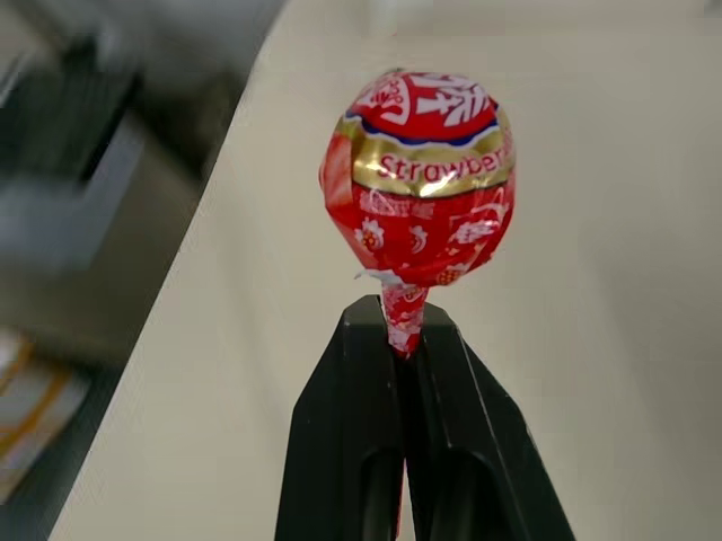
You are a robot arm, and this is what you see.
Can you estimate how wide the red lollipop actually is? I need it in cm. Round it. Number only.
3
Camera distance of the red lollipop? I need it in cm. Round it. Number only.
6
